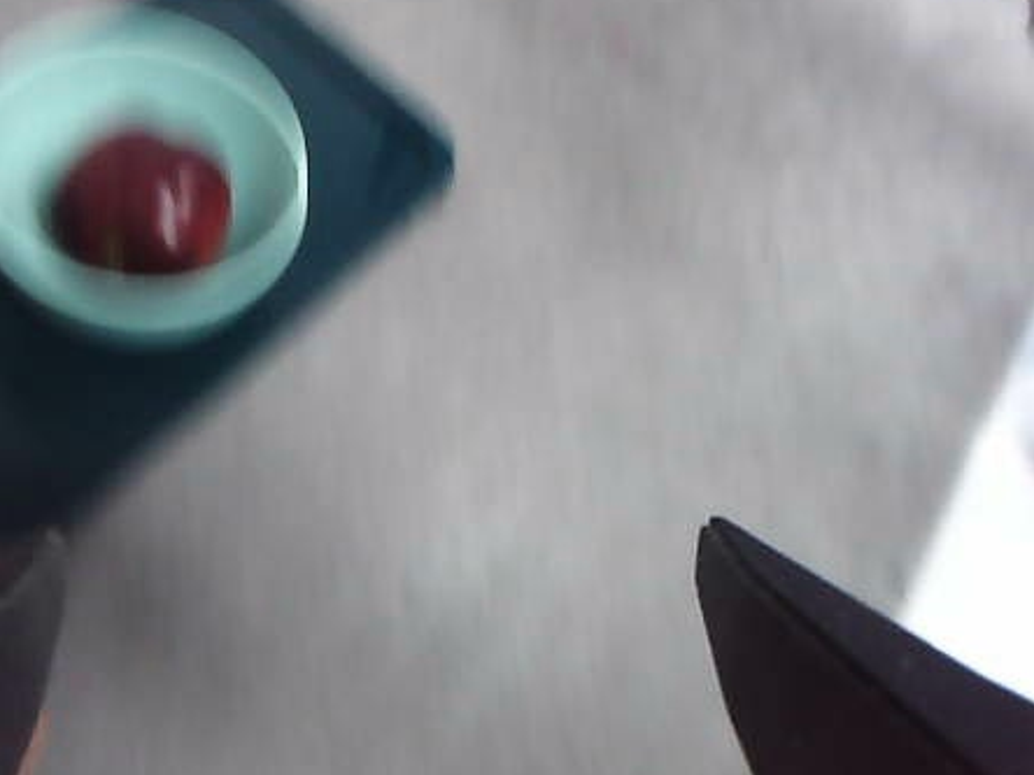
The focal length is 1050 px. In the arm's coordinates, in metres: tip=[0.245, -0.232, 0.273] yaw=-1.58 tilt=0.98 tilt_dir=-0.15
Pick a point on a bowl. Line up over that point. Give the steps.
Bowl: at (19, 129)
Going straight down, the gripper lands: below the image
Gap right in the image ≈ -0.101 m
Gap up in the image ≈ 0.236 m
Image right, in the arm's axes = (cos(yaw), sin(yaw)) = (cos(-1.58), sin(-1.58)) = (-0.009, -1.000)
Image up, in the arm's axes = (-sin(yaw), cos(yaw)) = (1.000, -0.009)
Move = gap right * image right + gap up * image up = -0.101 * (-0.009, -1.000) + 0.236 * (1.000, -0.009) = (0.237, 0.099) m
Goal = tip + move = (0.245, -0.232) + (0.237, 0.099) = (0.482, -0.133) m
Distance to move = sqrt(0.237^2 + 0.099^2) = 0.257 m
Already lined up (within 0.02 m)? 0.257 >= 0.02, so no
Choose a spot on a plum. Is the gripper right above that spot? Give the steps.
Plum: at (143, 201)
Going straight down, the gripper lands: below the image
Gap right in the image ≈ -0.052 m
Gap up in the image ≈ 0.202 m
Image right, in the arm's axes = (cos(yaw), sin(yaw)) = (cos(-1.58), sin(-1.58)) = (-0.009, -1.000)
Image up, in the arm's axes = (-sin(yaw), cos(yaw)) = (1.000, -0.009)
Move = gap right * image right + gap up * image up = -0.052 * (-0.009, -1.000) + 0.202 * (1.000, -0.009) = (0.202, 0.050) m
Goal = tip + move = (0.245, -0.232) + (0.202, 0.050) = (0.447, -0.182) m
Distance to move = sqrt(0.202^2 + 0.050^2) = 0.208 m
Lined up (within 0.02 m)? 0.208 >= 0.02, so no
